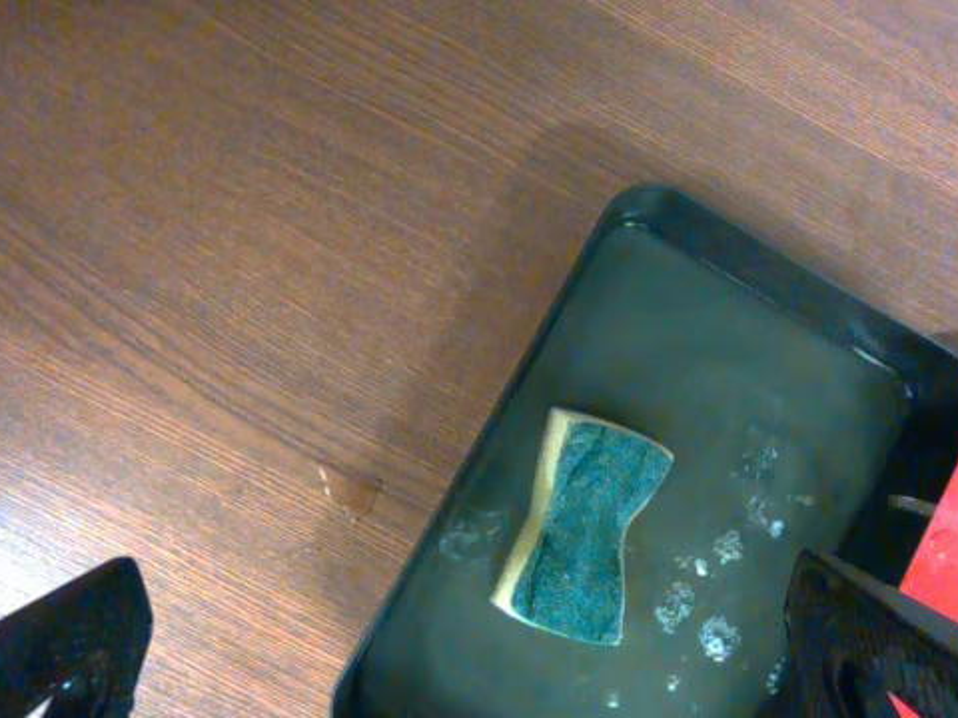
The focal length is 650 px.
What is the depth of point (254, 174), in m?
0.311
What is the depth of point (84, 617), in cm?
7.9
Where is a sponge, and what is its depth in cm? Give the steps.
Pixel: (601, 465)
Edges: (552, 631), (616, 427)
Size in pixels = √((616 − 552)² + (631 − 427)²) = 214 px
Physical size ≈ 8.9 cm
Distance = focal length × physical size / size in pixels = 650 × 8.9 / 214 = 27.0 cm
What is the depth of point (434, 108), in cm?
32.0
